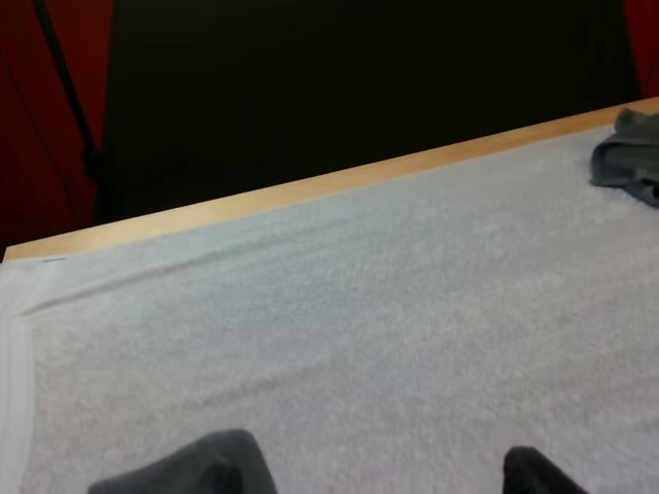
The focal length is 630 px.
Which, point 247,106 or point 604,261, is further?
point 247,106

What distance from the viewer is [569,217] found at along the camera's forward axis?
0.627 metres

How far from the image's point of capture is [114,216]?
1.243m

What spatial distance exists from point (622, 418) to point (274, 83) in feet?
2.946

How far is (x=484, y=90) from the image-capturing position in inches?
48.56

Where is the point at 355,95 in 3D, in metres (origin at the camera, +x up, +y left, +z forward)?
(0.309, -0.026, 1.188)

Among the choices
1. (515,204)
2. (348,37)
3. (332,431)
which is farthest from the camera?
(348,37)

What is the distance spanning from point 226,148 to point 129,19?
0.273m

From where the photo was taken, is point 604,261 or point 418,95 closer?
point 604,261

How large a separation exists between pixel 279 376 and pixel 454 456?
15.6 cm

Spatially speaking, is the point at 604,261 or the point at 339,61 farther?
the point at 339,61

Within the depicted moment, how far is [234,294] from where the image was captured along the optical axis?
1.978 ft

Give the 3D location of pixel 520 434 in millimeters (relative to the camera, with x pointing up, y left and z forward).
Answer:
(-122, -123, 437)

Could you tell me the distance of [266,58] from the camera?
113.2 centimetres

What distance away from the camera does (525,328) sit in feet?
1.694

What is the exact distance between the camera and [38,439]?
19.30 inches

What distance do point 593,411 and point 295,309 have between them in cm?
26.2

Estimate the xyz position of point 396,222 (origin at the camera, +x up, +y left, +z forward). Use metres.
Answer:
(0.038, -0.058, 0.660)

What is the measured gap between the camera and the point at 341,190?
2.379 feet

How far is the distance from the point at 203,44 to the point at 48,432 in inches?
31.41

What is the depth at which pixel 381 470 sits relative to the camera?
1.406 ft

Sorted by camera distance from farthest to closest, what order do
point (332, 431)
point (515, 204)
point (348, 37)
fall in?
point (348, 37) → point (515, 204) → point (332, 431)

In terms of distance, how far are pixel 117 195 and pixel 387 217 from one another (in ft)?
2.424
